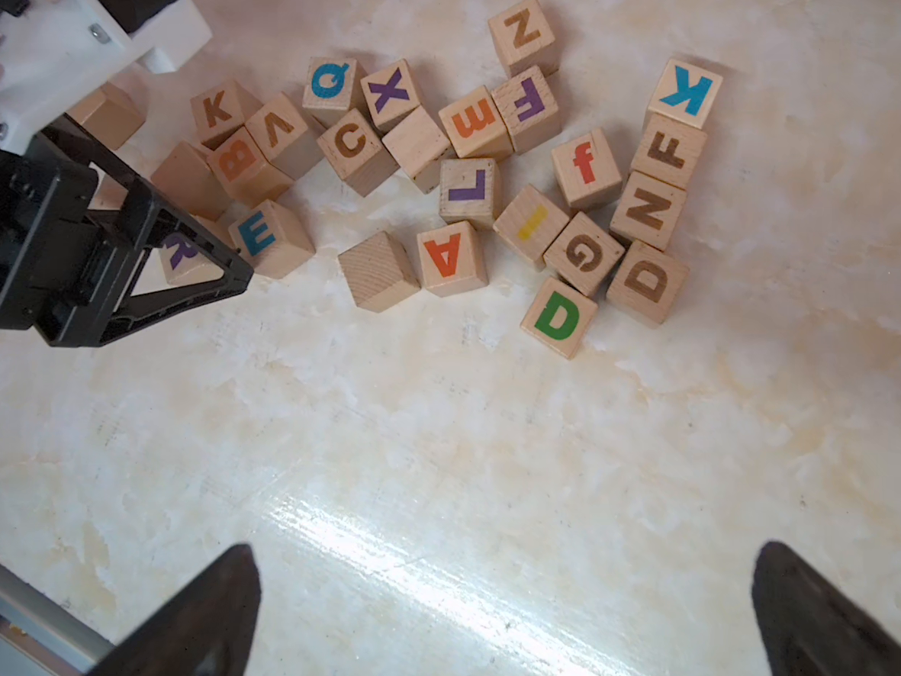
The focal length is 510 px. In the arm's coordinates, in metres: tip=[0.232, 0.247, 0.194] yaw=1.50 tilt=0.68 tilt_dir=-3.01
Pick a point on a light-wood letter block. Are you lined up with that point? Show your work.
Light-wood letter block: pixel (383, 281)
Going straight down, the gripper lands at: (554, 466)
Offset right in the image: about -0.087 m
Offset up in the image: about 0.089 m
Image right, in the arm's axes = (cos(yaw), sin(yaw)) = (cos(1.50), sin(1.50)) = (0.071, 0.997)
Image up, in the arm's axes = (-sin(yaw), cos(yaw)) = (-0.997, 0.071)
Move = offset right * image right + offset up * image up = -0.087 * (0.071, 0.997) + 0.089 * (-0.997, 0.071) = (-0.095, -0.080) m
Goal = tip + move = (0.232, 0.247) + (-0.095, -0.080) = (0.137, 0.167) m
Distance to move = sqrt((-0.095)^2 + (-0.080)^2) = 0.124 m
Lined up (within 0.02 m)? 0.124 >= 0.02, so no
